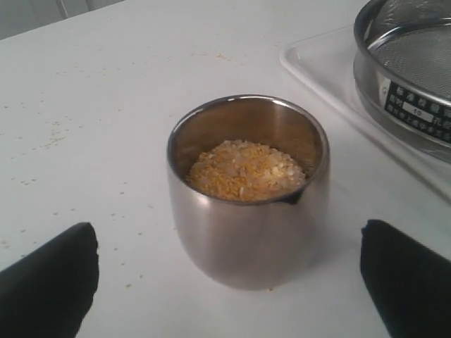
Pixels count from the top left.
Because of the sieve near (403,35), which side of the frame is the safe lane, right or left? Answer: left
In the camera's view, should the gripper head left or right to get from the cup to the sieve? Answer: right
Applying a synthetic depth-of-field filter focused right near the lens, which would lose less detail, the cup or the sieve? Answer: the cup
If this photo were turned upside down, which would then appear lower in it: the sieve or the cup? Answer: the sieve
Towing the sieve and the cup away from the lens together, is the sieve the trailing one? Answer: no
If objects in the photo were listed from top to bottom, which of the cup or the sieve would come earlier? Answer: the sieve
